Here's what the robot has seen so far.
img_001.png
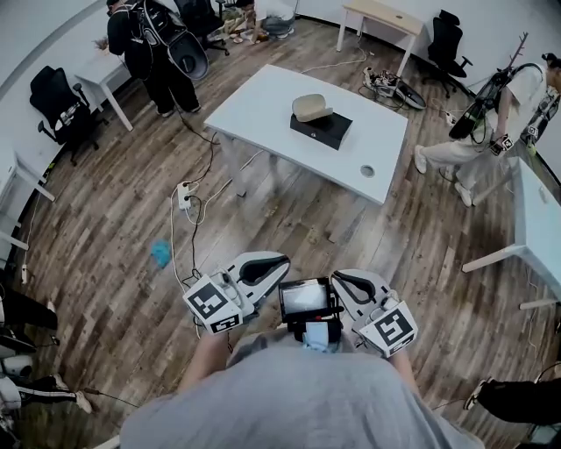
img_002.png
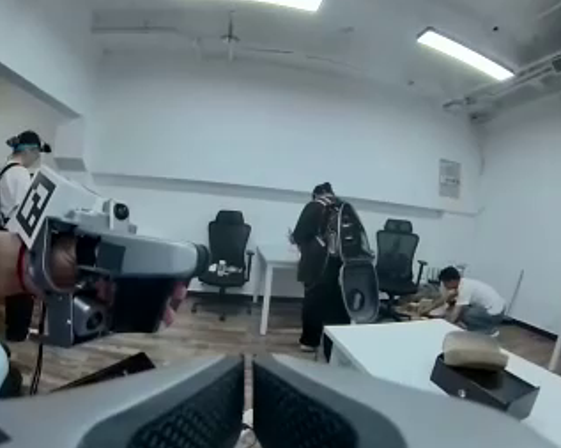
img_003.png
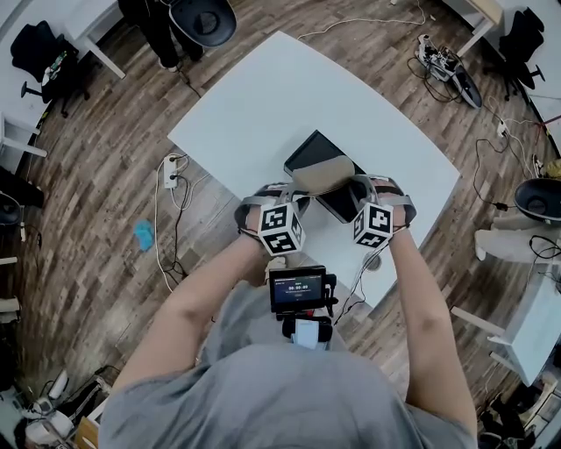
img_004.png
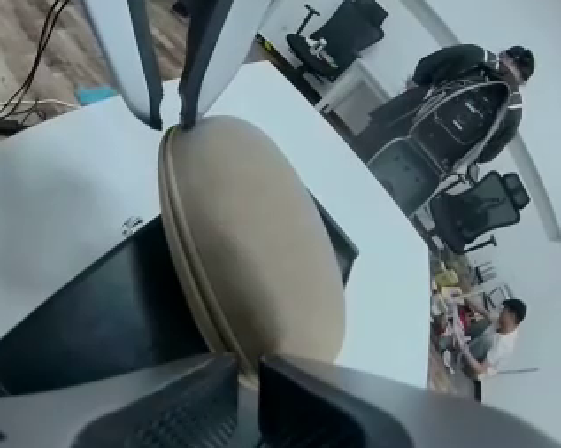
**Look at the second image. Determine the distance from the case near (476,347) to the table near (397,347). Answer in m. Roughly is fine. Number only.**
0.3

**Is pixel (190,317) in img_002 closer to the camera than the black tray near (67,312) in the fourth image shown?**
no

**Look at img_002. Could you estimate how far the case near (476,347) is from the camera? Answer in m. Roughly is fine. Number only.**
0.6

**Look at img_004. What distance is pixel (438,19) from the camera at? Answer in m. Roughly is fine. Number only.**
2.0

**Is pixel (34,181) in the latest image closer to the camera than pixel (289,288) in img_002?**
yes

